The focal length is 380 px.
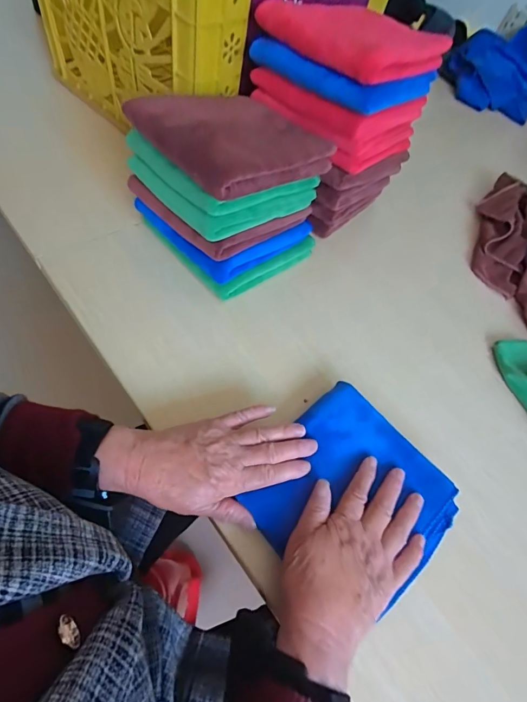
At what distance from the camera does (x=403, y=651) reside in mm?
332

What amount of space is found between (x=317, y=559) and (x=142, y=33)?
66.4cm

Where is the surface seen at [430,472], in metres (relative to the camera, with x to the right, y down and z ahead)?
(0.166, 0.122, 0.382)

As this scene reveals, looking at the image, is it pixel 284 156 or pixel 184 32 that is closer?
pixel 284 156

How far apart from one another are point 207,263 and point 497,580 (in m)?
0.458

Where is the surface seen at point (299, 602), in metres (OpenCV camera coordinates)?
(0.026, 0.182, 0.272)

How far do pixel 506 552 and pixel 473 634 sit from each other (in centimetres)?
9.1

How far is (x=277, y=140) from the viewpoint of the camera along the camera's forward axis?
0.424 m

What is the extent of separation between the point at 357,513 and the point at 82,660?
0.236 m

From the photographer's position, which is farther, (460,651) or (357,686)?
(460,651)

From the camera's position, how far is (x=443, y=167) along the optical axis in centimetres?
71.4

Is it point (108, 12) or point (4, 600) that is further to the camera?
point (108, 12)

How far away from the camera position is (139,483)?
1.042ft

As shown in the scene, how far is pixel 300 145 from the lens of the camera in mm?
422

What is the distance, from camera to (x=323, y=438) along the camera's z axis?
37.9 centimetres

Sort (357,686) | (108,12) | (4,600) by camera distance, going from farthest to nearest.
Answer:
1. (108,12)
2. (357,686)
3. (4,600)

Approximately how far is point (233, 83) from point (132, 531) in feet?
2.012

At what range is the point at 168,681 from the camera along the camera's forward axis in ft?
1.231

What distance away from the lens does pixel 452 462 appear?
0.448 meters

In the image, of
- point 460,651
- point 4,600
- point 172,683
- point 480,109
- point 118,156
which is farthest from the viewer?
point 480,109

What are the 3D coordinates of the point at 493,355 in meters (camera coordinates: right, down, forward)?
(0.309, 0.007, 0.520)

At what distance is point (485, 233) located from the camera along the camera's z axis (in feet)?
2.142

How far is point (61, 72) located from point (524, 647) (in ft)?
3.569
